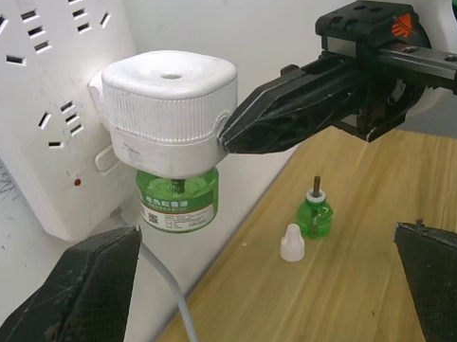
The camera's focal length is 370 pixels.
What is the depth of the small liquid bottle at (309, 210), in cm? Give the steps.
Physical span ≈ 3.6 cm
Edges: (297, 215), (327, 203)
Span in the image = √((327 - 297)² + (215 - 203)²) = 32 px
Distance from the camera = focal length · physical span / span in the image = 370 · 3.6 / 32 = 41.6 cm
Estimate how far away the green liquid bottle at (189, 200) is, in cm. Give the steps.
Physical span ≈ 3.8 cm
Edges: (142, 203), (217, 199)
Span in the image = √((217 - 142)² + (203 - 199)²) = 75 px
Distance from the camera = focal length · physical span / span in the image = 370 · 3.8 / 75 = 18.7 cm
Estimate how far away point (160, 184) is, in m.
0.175
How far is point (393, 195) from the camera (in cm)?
47.9
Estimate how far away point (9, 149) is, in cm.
16.2
